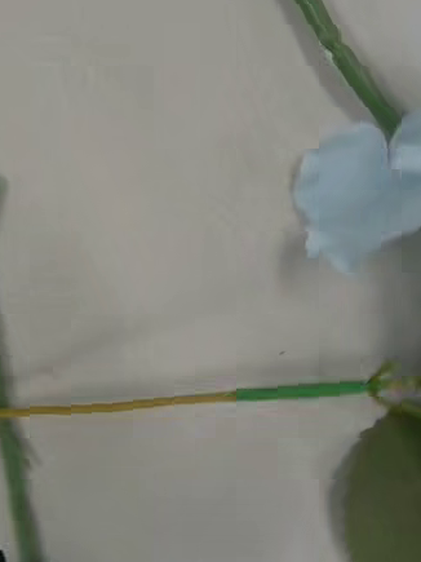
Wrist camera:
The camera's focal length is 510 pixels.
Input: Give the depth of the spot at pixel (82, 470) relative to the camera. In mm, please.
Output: 196 mm
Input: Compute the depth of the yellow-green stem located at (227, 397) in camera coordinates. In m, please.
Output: 0.184 m
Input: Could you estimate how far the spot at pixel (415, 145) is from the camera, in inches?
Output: 6.3 in
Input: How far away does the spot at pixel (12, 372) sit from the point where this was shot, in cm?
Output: 18.9 cm
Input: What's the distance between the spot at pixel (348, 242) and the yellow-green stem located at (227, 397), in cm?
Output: 6.9 cm
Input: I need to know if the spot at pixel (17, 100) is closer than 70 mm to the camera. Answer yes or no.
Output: no
